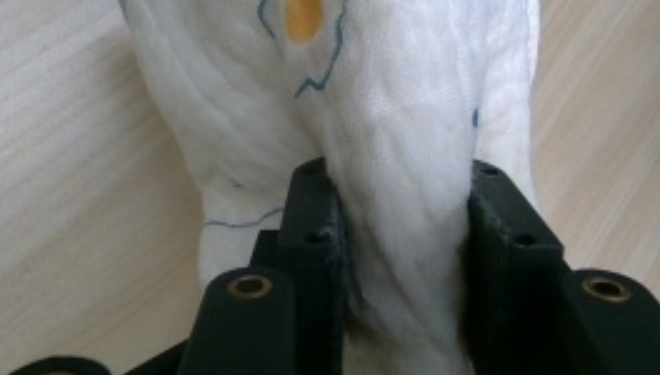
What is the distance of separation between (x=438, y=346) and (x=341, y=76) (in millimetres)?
46

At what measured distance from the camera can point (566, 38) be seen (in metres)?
0.253

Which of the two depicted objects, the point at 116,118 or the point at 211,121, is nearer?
the point at 211,121

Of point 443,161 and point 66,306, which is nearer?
point 443,161

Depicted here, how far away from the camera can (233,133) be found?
11.3cm

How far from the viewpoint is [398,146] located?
0.082m

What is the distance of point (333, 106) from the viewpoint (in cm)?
8.5

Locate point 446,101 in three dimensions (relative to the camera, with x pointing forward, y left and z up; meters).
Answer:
(0.081, -0.018, 0.013)

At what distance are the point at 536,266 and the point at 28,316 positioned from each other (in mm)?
137

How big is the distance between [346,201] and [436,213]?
0.048 ft

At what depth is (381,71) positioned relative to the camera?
80 millimetres

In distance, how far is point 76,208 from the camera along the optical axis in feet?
0.522

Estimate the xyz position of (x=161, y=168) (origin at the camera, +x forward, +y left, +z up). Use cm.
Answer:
(17.0, 5.2, 0.6)

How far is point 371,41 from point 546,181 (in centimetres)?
17.7

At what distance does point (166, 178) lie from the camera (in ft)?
0.559

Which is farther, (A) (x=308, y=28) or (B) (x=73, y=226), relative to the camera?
(B) (x=73, y=226)

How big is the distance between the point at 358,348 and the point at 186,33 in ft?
0.223

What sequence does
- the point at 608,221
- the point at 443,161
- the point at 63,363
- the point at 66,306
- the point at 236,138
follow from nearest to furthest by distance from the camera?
the point at 63,363, the point at 443,161, the point at 236,138, the point at 66,306, the point at 608,221

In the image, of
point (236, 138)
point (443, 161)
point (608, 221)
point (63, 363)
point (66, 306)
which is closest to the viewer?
point (63, 363)

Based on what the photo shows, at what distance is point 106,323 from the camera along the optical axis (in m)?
0.158

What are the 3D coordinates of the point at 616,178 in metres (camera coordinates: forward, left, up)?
(0.250, -0.135, 0.004)

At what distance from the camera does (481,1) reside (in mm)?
85

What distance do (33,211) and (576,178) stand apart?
0.212 metres
